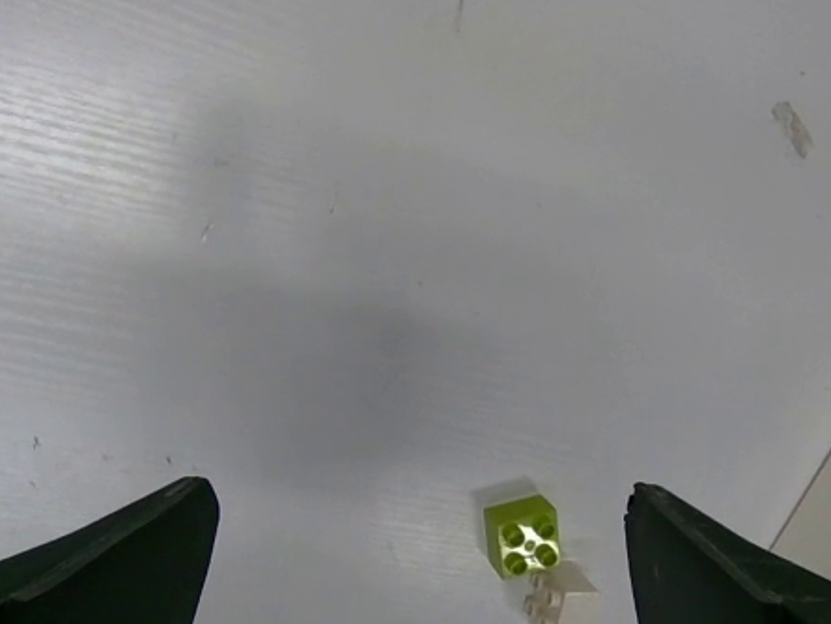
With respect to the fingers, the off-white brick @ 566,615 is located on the right.
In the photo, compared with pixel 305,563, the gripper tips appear higher.
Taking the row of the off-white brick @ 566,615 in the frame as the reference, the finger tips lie above it.
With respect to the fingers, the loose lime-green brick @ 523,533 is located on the right.
